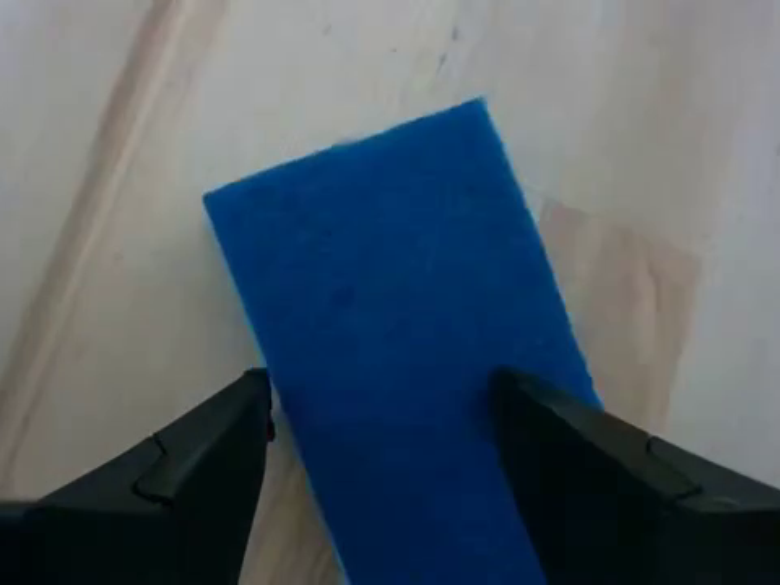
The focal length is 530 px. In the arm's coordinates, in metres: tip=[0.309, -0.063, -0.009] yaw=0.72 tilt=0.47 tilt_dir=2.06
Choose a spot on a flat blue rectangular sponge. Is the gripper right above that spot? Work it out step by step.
Flat blue rectangular sponge: at (400, 333)
Going straight down, the gripper lands at: (384, 389)
Error right in the picture ≈ 0.001 m
Error up in the picture ≈ 0.011 m
Picture right, in the arm's axes = (cos(yaw), sin(yaw)) = (cos(0.72), sin(0.72)) = (0.752, 0.659)
Picture up, in the arm's axes = (-sin(yaw), cos(yaw)) = (-0.659, 0.752)
Move = error right × picture right + error up × picture up = 0.001 × (0.752, 0.659) + 0.011 × (-0.659, 0.752) = (-0.006, 0.009) m
Target = tip + move = (0.309, -0.063) + (-0.006, 0.009) = (0.303, -0.054) m
Distance to move = √((-0.006)² + 0.009²) = 0.011 m
Lined up (within 0.02 m)? 0.011 < 0.02, so yes
